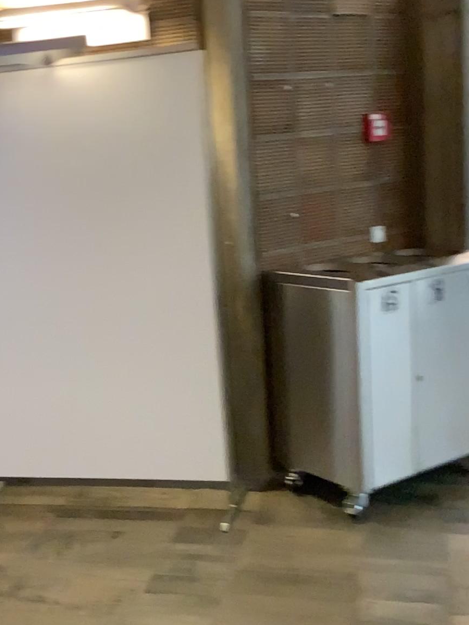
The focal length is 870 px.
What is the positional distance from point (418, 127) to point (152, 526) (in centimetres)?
233

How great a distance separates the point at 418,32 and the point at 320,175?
902 millimetres

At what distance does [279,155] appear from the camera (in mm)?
3883

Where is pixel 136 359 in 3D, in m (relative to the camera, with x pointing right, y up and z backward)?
(-0.42, -0.20, -3.72)

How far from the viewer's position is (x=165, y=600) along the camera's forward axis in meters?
3.02

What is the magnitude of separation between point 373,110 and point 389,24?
42cm

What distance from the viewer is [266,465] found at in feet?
13.3

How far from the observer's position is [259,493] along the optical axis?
3.93 m

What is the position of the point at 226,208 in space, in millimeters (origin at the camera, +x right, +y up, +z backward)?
(-36, 447, -3734)

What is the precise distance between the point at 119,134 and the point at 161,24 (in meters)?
0.51

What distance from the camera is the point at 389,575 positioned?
123 inches

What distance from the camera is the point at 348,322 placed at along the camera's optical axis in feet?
11.2

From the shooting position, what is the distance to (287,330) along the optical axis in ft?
12.8

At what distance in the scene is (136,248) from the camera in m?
3.63

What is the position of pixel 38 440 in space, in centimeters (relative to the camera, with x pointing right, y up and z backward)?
(-90, -59, -391)

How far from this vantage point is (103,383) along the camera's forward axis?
12.4ft

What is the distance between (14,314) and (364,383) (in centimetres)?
155
